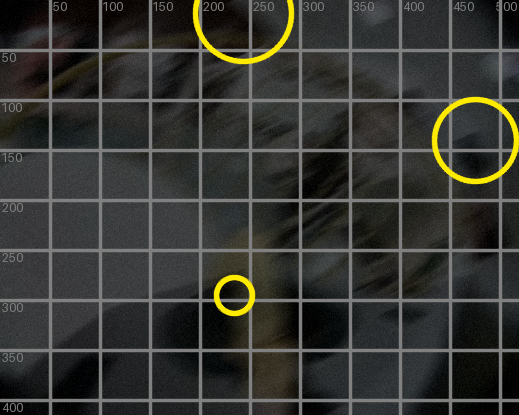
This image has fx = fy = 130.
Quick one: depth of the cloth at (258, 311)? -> 8.4 centimeters
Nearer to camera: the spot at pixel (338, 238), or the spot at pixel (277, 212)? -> the spot at pixel (338, 238)
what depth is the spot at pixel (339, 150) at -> 92.7 centimeters
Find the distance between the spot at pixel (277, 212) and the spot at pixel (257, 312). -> 134.1 centimeters
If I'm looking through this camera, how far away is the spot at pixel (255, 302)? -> 8.5 centimeters
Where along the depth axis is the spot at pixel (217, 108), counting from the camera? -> 287.1 centimeters
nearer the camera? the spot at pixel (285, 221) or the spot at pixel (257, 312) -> the spot at pixel (257, 312)
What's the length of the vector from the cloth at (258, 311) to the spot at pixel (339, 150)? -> 117.4 centimeters
